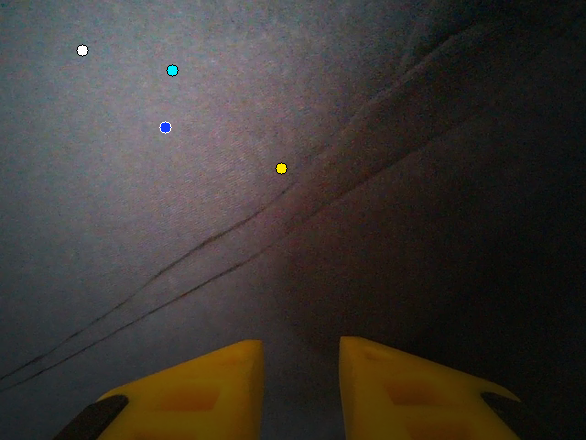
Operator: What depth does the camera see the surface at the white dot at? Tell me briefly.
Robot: Roughly 15.3 cm.
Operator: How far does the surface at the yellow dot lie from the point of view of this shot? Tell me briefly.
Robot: I'd estimate 11.1 cm.
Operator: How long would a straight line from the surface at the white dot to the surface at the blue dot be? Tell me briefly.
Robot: Looks like 6.0 cm.
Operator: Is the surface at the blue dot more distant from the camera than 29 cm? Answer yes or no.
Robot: No.
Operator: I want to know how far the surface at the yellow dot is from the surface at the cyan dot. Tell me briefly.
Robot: Estimated: 5.9 cm.
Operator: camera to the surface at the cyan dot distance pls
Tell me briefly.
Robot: Roughly 13.0 cm from the viewpoint.
